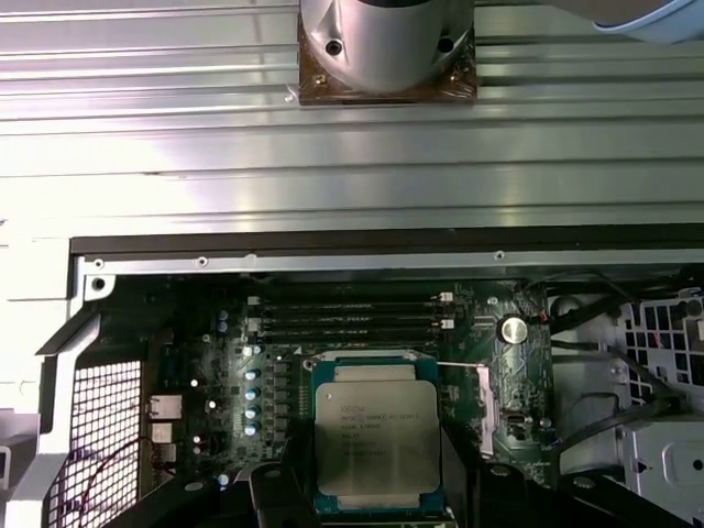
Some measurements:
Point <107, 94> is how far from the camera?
Somewhere near 392 mm.

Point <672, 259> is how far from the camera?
Somewhere near 197 mm.

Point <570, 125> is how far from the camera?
Somewhere near 370 mm.

